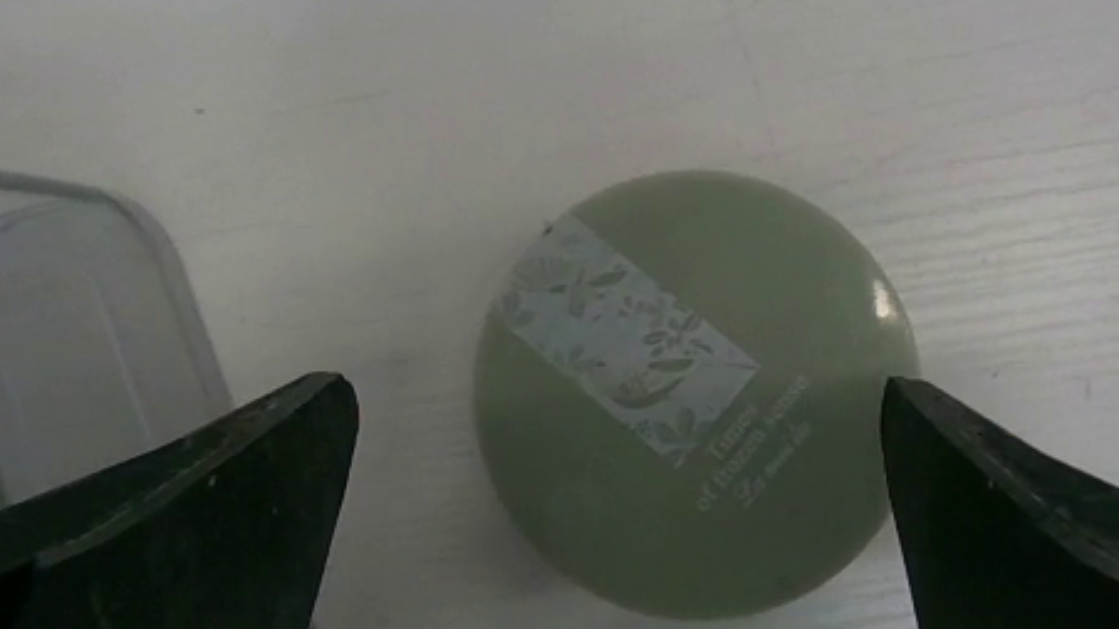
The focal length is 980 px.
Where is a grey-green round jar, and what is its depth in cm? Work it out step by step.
Location: (696, 340)
Edge pixels: (640, 611), (739, 176)
Size in the image = √((739 − 640)² + (611 − 176)²) = 446 px
Real size ≈ 7.6 cm
Distance = focal length × real size ÷ size in the image = 980 × 7.6 ÷ 446 = 16.7 cm
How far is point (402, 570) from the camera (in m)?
0.20
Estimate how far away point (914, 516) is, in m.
0.13
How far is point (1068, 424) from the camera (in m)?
0.18
